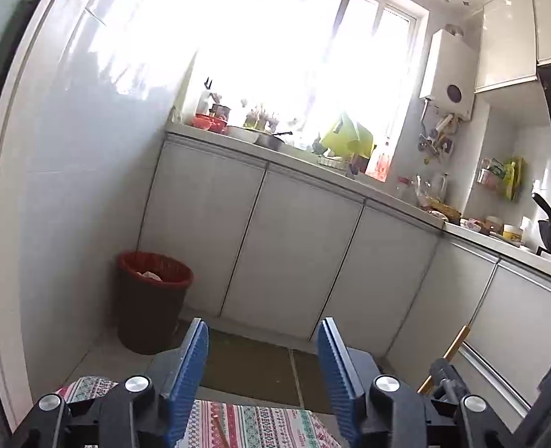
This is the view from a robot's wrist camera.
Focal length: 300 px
- Compute the depth of pixel column 253, row 24 in camera coordinates.
- 63.5 inches.
- Camera distance of pixel column 419, row 322?
- 45.2 inches.
- Estimate the distance from the camera to pixel column 202, row 264.
- 45.2 inches.
